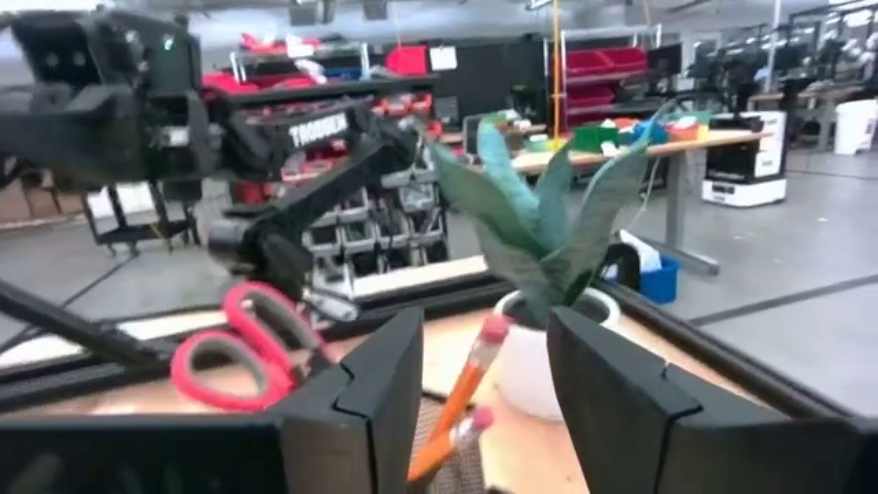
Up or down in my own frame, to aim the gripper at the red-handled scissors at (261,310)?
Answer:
down
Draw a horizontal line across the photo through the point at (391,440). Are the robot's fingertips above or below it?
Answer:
Above
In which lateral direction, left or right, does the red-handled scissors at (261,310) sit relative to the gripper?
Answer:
left
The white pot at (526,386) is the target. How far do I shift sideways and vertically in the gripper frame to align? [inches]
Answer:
right 2.2, down 6.4
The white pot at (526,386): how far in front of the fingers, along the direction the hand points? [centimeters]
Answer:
18.6
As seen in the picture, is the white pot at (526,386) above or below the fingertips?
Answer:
Below
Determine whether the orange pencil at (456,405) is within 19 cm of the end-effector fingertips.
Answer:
Yes
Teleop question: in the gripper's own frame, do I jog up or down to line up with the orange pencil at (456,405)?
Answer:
down
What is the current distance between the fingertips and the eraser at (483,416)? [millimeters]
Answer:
56
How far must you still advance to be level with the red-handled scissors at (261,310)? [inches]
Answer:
5.1
